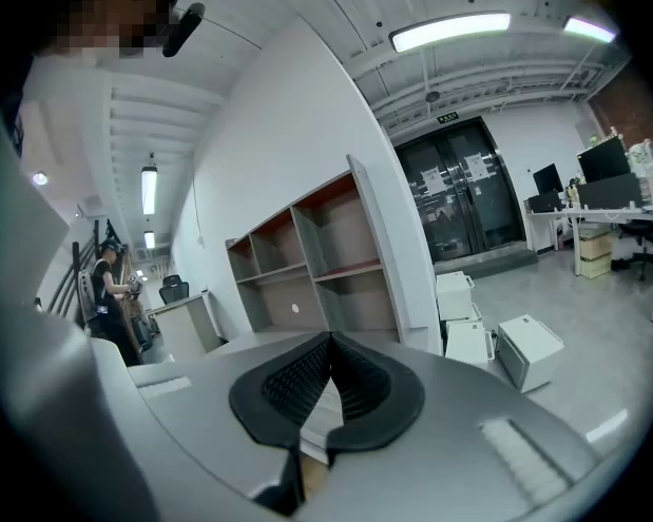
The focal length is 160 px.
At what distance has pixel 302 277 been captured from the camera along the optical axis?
0.745m

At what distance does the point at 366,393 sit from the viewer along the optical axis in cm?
7.0

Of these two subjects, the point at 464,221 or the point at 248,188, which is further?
the point at 464,221

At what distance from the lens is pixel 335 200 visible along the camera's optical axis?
0.571 m

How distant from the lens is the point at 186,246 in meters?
2.043

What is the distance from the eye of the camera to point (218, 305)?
1547 mm

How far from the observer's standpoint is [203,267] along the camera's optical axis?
1.638m

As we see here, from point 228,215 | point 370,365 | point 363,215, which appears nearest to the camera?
point 370,365

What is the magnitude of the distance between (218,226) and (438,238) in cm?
323.5

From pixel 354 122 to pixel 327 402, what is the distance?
34.13 inches

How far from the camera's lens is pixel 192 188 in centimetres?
153.4

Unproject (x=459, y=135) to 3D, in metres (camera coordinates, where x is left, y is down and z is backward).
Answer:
(-2.384, -2.247, -1.841)

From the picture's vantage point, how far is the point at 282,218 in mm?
643

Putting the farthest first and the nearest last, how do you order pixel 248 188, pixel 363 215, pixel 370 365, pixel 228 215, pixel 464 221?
pixel 464 221, pixel 228 215, pixel 248 188, pixel 363 215, pixel 370 365

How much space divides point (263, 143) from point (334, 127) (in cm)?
46.9

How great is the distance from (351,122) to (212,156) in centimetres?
140.5

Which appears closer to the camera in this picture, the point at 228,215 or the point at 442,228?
the point at 228,215

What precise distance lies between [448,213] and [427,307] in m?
2.794

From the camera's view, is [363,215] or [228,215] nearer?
[363,215]

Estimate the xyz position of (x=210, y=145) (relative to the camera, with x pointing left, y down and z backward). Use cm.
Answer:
(115.8, -112.9, -114.8)

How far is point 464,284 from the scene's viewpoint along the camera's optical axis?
0.981 m

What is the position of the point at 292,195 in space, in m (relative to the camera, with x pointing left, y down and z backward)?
(0.155, -0.297, -0.682)

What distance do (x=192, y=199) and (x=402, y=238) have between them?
2.306 metres
